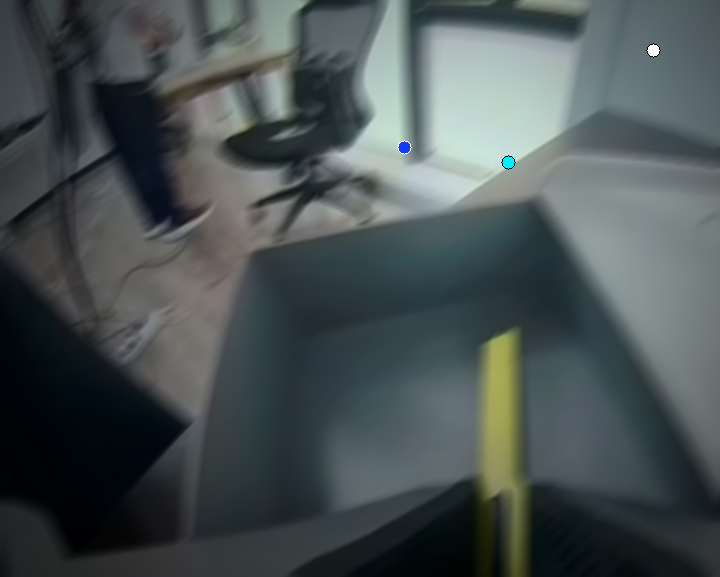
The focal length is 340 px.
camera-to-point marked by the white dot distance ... 0.7 m
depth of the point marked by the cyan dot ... 1.8 m
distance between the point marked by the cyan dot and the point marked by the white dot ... 1.0 m
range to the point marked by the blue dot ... 2.2 m
